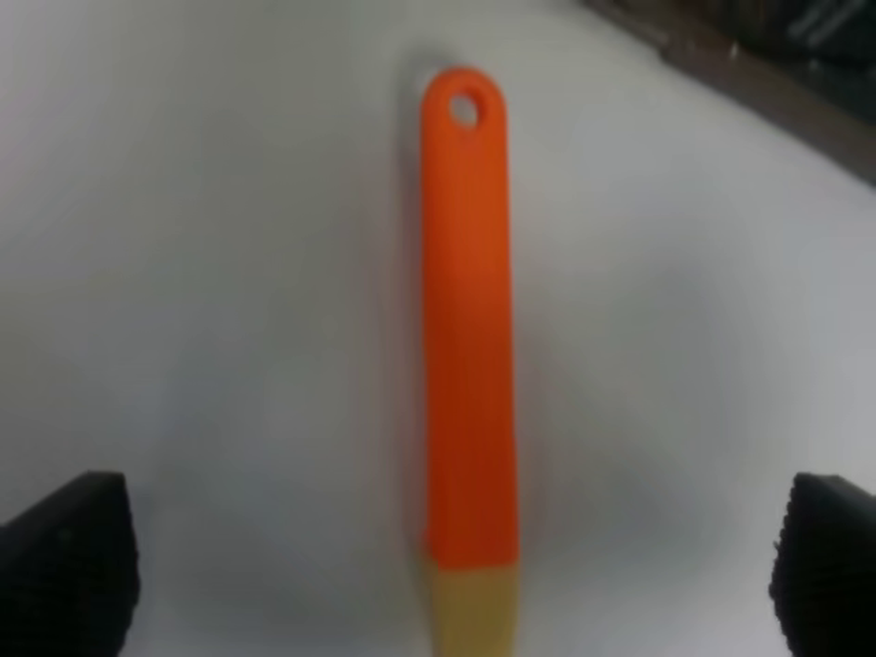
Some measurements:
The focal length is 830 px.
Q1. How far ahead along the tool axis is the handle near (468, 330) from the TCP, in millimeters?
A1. 24mm

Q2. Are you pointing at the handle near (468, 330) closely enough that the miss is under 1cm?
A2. no

